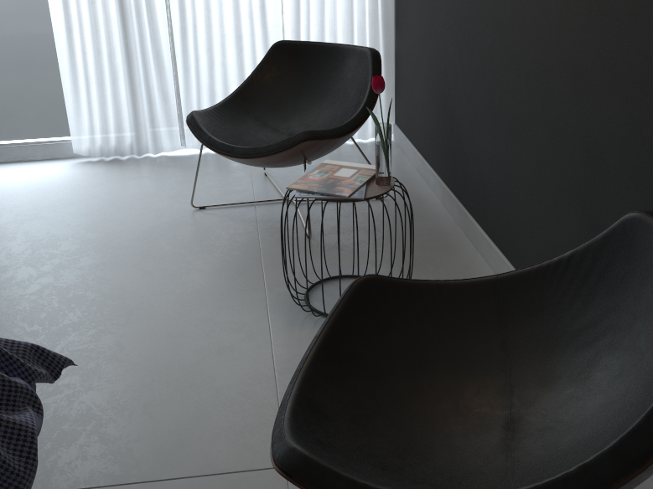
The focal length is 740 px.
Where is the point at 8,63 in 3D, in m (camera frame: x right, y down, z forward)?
(-1.75, -1.00, 4.00)

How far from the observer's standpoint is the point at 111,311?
8.50ft

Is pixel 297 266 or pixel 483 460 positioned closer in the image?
pixel 483 460

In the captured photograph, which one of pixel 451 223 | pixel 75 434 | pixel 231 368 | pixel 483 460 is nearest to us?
pixel 483 460

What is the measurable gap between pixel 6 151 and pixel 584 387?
11.9ft

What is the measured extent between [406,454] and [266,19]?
2998 millimetres

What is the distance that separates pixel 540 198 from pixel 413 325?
80 cm

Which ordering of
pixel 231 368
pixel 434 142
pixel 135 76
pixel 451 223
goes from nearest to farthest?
pixel 231 368 → pixel 451 223 → pixel 434 142 → pixel 135 76

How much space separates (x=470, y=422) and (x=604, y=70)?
0.93 m

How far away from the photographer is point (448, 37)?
3.10m

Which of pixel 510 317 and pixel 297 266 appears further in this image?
pixel 297 266

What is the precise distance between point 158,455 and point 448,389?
30.6 inches

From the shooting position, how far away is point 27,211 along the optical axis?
11.4 feet

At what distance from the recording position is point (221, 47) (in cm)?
398

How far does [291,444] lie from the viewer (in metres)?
1.25

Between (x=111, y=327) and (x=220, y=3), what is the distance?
2103 mm

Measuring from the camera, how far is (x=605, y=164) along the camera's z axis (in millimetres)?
1878

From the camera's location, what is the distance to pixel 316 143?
2949 millimetres

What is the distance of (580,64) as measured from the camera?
1.96 metres

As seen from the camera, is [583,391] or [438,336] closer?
[583,391]

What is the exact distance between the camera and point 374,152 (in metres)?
4.13

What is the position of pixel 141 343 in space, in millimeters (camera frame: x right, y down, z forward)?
(-598, 319, 2398)

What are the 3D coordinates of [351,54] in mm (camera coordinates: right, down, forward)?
(117, -887, 3400)
